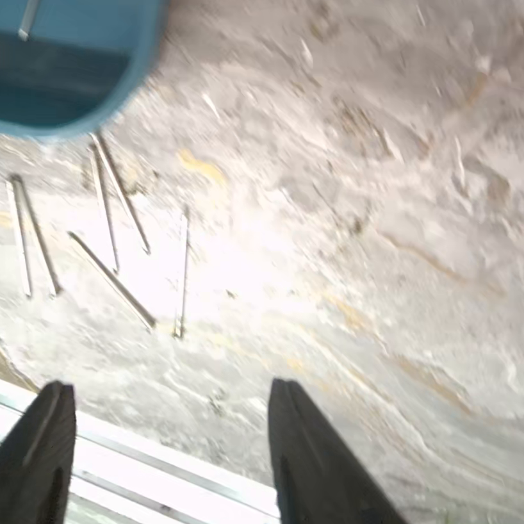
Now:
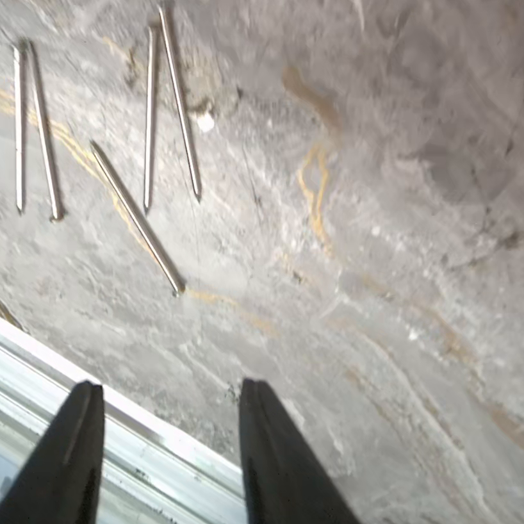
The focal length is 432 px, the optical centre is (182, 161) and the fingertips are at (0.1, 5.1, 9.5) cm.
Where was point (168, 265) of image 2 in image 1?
[140, 310]
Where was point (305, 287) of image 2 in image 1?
[238, 301]
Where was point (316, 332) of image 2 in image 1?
[257, 335]
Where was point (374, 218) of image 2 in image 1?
[266, 236]
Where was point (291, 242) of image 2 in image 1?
[218, 269]
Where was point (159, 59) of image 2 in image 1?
[99, 165]
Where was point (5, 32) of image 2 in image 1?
[0, 173]
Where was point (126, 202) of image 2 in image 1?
[101, 269]
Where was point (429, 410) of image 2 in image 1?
[356, 376]
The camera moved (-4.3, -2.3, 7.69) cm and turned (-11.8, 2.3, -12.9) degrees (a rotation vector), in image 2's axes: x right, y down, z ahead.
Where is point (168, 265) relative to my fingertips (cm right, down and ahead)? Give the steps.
Match in image 1: (140, 310)
Lens distortion: small
Without the rotation = (140, 310) rotated by (11.8, -2.3, 12.9) degrees = (104, 203)
Parallax in x = 104 - 168 = -64 px
Pixels from centre = 104 - 182 = -78 px
Depth = (focal length · move right - pixels from centre · move ahead) / parallax = (432 · (-4.3) - (-78) · 7.69) / (-64) = (-1857.6 - (-599.82)) / (-64) = -1257.78 / (-64) = 19.7 cm
Right of the camera ≈ -0.7 cm
Down from the camera ≈ 4.4 cm
From the fingertips = (right, down, depth) - fingertips = (-0.7, 4.4, 19.7) - (0.1, 5.1, 9.5) = (-0.8, -0.7, 10.2) cm
Is that point where the fingertips would close? no
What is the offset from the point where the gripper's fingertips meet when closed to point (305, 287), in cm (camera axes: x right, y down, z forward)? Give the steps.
Match in image 1: (238, 301)
Lens distortion: small
Without the rotation = (238, 301) rotated by (11.8, -2.3, 12.9) degrees = (197, 215)
Parallax in x = 197 - 305 = -108 px
Pixels from centre = 197 - 182 = 15 px
Depth = (focal length · move right - pixels from centre · move ahead) / parallax = (432 · (-4.3) - 15 · 7.69) / (-108) = (-1857.6 - 115.35) / (-108) = -1972.95 / (-108) = 18.3 cm
Right of the camera ≈ 5.2 cm
Down from the camera ≈ 5.0 cm
From the fingertips = (right, down, depth) - fingertips = (5.2, 5.0, 18.3) - (0.1, 5.1, 9.5) = (5.1, -0.1, 8.8) cm
Is that point where the fingertips would close? no
